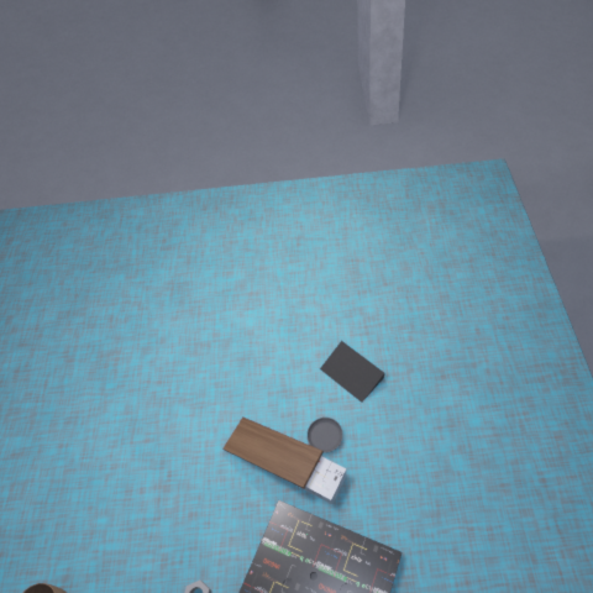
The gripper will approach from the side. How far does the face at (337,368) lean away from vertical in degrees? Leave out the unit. 71
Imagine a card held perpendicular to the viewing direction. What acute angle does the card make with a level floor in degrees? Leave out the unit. 35
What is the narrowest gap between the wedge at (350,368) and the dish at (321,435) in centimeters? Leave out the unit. 5.3
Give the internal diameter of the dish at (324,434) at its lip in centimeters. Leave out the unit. 5.4
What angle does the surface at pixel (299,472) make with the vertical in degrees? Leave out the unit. 76
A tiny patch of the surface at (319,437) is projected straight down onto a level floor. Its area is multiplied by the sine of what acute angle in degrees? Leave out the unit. 89
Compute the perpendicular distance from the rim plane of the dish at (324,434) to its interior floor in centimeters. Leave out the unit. 0.7
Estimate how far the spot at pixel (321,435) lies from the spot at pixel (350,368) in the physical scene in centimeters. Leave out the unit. 12.2
